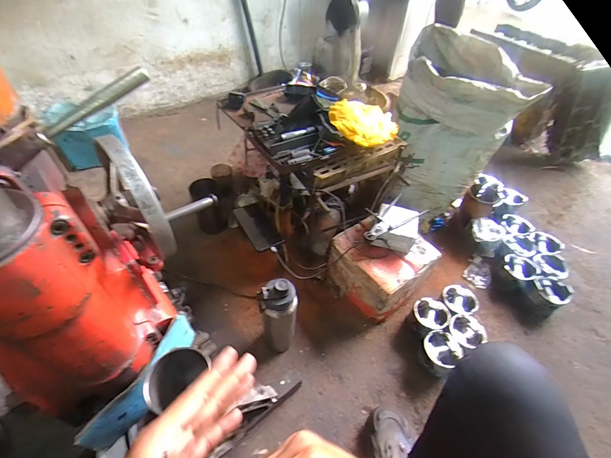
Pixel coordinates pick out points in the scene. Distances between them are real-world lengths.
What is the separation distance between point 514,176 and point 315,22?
1311mm

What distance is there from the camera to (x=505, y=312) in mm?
891

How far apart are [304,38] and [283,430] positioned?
6.282 ft

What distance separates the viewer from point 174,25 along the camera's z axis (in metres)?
1.360

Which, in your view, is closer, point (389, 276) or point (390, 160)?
point (389, 276)

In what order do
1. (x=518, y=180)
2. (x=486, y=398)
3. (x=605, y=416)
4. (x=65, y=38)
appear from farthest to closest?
(x=518, y=180) > (x=65, y=38) > (x=605, y=416) > (x=486, y=398)

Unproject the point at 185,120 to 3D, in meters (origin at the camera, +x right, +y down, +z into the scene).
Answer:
(-0.600, -0.543, 1.531)

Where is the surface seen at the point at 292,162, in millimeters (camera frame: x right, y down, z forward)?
(-30, -160, 732)

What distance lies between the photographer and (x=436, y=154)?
1.014 m

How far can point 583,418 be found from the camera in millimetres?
731

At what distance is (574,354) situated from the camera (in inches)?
32.22

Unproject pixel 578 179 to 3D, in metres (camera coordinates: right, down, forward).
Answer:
(1.137, -0.208, 1.270)

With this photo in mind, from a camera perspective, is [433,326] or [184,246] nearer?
[433,326]

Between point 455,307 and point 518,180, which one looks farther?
point 518,180

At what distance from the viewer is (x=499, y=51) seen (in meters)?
0.874

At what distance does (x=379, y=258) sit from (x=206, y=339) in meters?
0.467

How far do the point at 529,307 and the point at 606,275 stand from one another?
14.13 inches

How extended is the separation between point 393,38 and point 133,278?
76.39 inches

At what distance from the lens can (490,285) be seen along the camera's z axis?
0.947 meters

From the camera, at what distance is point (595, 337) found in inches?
33.94

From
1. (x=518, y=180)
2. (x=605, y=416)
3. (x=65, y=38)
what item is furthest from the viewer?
(x=518, y=180)

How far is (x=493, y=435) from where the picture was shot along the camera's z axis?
389mm

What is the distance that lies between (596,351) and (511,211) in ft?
1.609
